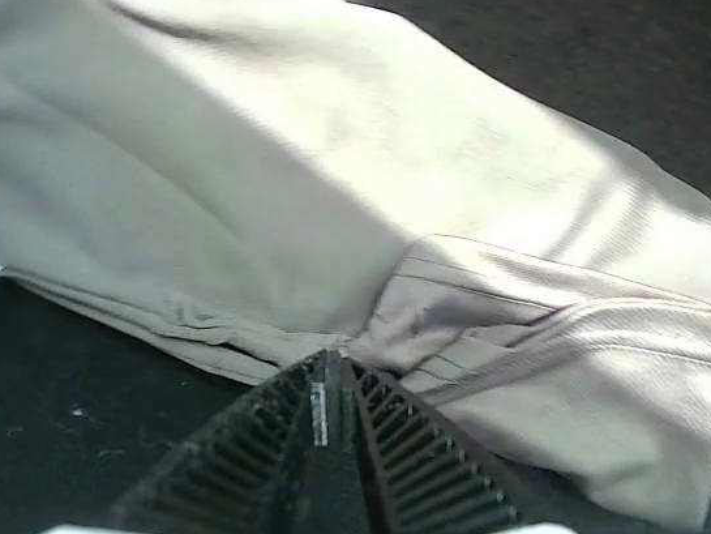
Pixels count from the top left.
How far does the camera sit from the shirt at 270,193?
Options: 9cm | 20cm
20cm
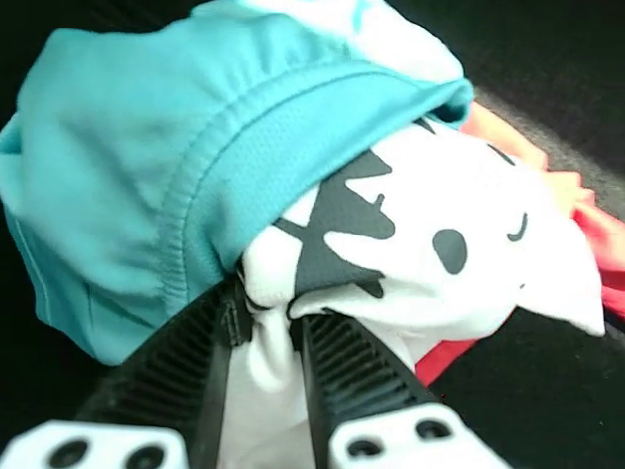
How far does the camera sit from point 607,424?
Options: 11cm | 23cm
23cm
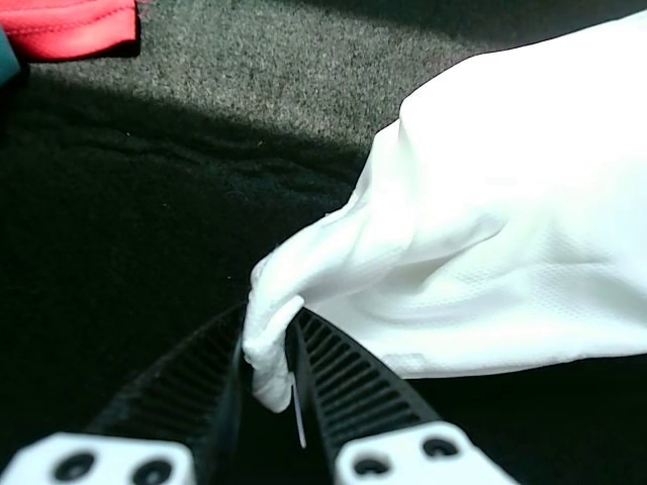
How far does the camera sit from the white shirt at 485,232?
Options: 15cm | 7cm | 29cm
15cm
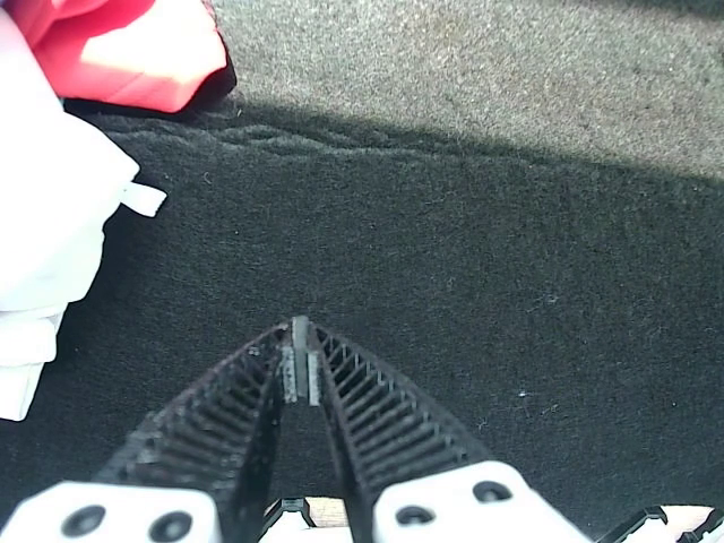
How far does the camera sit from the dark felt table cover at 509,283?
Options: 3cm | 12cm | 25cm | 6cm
25cm
